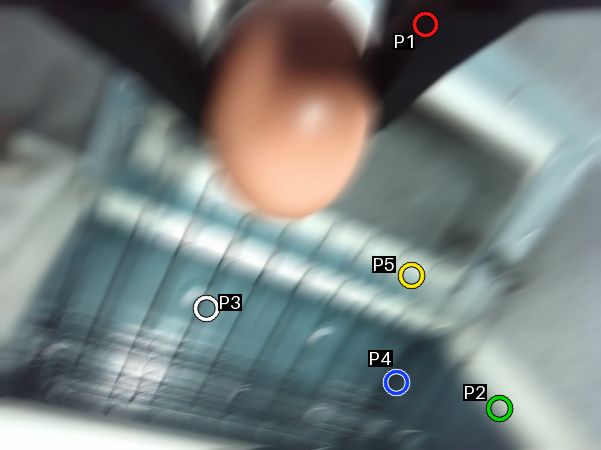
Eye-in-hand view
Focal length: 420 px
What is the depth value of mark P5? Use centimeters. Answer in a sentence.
The distance from the camera to mark P5 is 33.9 cm.
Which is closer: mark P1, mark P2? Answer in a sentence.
Of mark P1 and mark P2, the one in front from the camera's view is mark P1.
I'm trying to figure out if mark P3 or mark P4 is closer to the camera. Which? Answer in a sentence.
Comparing mark P3 and mark P4, the smaller distance from the camera belongs to mark P3.
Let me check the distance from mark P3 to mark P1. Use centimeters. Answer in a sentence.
distance from mark P3 to mark P1 is roughly 24.7 cm
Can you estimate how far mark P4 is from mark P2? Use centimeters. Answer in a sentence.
The direct distance between mark P2 and mark P4 works out to 9.9 cm.
